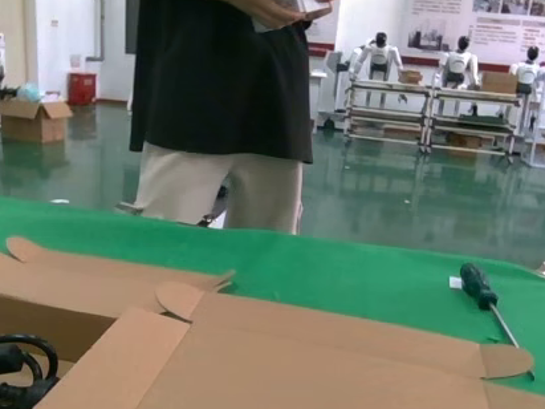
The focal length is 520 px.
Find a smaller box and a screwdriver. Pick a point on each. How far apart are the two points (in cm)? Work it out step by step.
Smaller box: at (496, 82), depth ≈ 582.8 cm
Screwdriver: at (475, 282), depth ≈ 67.7 cm
Offset in the image plane ≈ 277.5 cm
Depth offset = 582.8 - 67.7 = 515.1 cm
Straight-line distance = √(offset in the image plane² + depth offset²) = √(277.5² + 515.1²) = 585.1 cm
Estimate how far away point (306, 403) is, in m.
0.347
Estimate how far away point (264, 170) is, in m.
1.009
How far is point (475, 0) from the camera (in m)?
6.036
